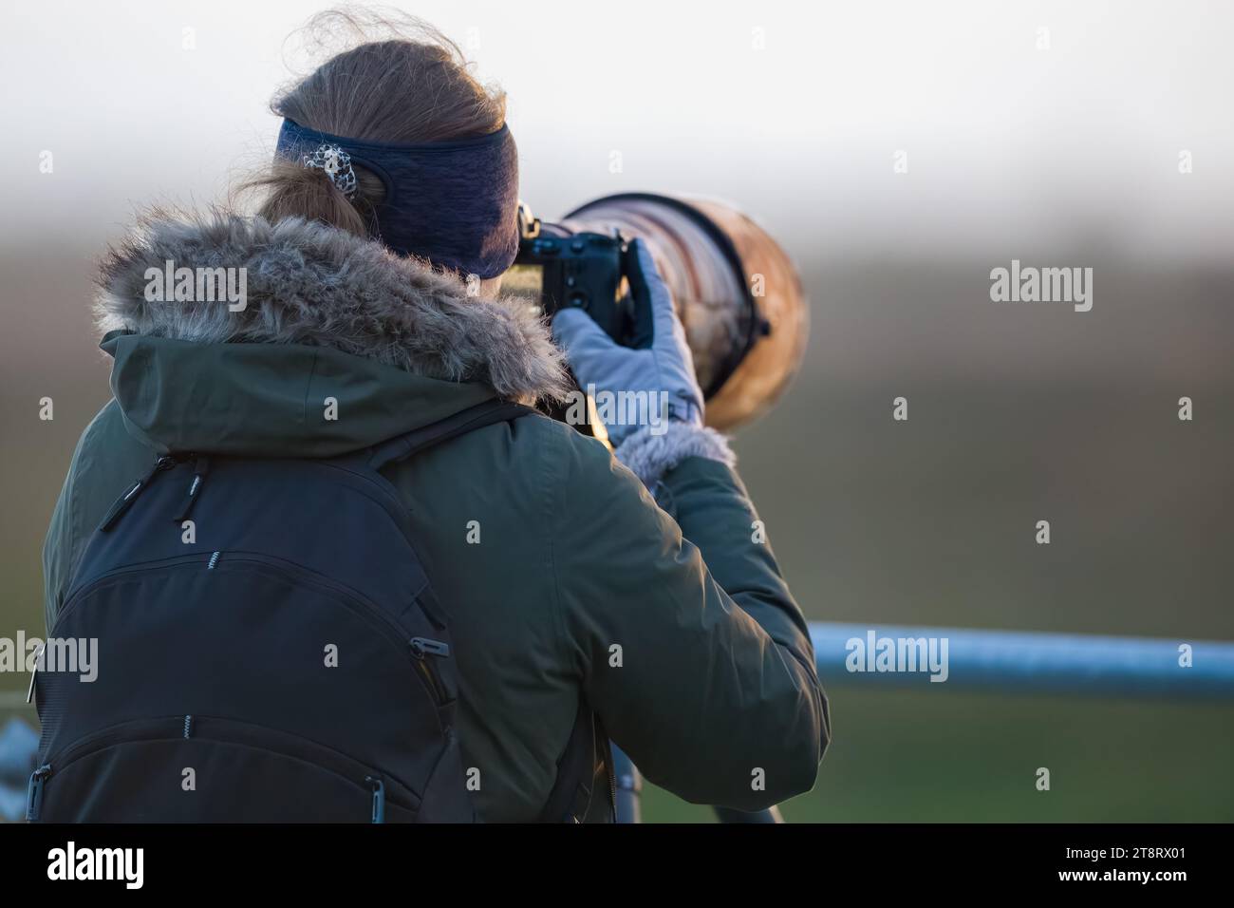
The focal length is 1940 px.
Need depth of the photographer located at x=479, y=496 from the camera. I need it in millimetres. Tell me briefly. The depth of the photographer located at x=479, y=496 is 1244 mm.
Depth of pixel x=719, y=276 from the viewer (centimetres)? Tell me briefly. Measured from the camera, pixel x=719, y=276 is 183.4 cm away.
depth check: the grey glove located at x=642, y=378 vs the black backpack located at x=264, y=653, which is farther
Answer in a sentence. Of the grey glove located at x=642, y=378 and the black backpack located at x=264, y=653, the one with the larger depth is the grey glove.
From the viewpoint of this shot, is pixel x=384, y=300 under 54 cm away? No
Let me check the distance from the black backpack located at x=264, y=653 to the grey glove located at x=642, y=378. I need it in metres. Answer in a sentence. The distance from the black backpack located at x=264, y=653 to the grey glove located at x=642, y=378 is 0.450 m.
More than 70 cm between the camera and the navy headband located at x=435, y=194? Yes
